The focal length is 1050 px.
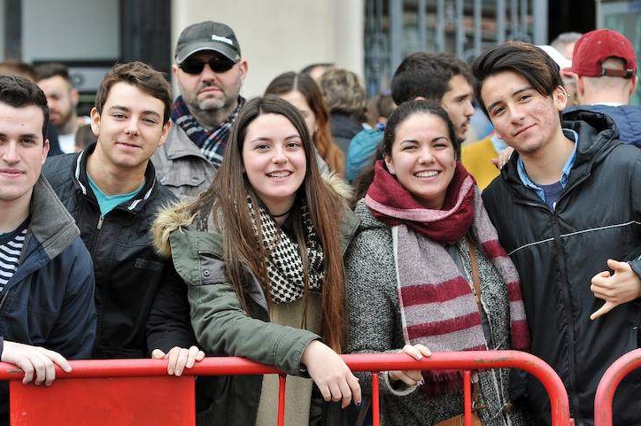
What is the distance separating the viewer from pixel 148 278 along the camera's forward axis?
3690mm

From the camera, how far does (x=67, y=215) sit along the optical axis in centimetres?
346

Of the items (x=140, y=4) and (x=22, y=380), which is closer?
(x=22, y=380)

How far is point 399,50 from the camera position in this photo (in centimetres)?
880

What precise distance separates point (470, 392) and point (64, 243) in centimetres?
144

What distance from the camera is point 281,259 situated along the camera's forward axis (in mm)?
3501

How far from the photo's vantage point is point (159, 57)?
890cm

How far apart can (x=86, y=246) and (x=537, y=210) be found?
1597 mm

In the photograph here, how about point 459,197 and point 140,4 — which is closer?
point 459,197

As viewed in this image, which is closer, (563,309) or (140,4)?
(563,309)

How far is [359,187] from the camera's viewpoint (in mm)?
4184

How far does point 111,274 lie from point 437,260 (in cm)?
115

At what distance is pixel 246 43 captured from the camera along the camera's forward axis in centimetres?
825

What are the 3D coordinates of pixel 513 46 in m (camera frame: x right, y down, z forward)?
(0.70, -0.60, 3.83)

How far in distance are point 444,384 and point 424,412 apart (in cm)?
14

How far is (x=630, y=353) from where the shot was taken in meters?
3.39

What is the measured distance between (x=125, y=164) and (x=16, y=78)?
49 centimetres

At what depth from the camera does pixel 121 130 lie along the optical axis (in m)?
3.83

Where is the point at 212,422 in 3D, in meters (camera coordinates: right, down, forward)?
(-0.36, 0.70, 3.49)

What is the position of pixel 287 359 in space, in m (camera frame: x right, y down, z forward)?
(-0.10, 0.45, 3.23)

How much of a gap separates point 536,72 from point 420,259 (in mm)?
808
